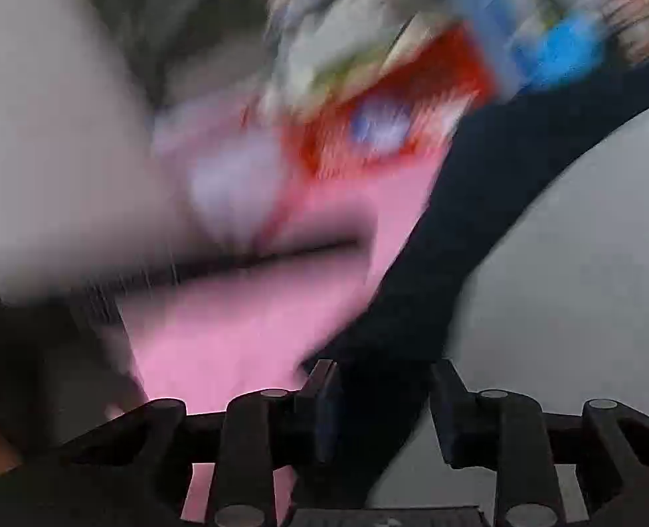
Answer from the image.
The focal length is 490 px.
Is the surface at (119,183) or the surface at (177,33) the nearer one?
The surface at (119,183)
depth check: the surface at (91,167) beyond the surface at (157,416)? Yes or no?
Yes
Which sits in front relative to the camera, the surface at (279,406) or the surface at (170,60)?
The surface at (279,406)
Estimate depth: the surface at (523,48). In centimeters, please.
45.1cm
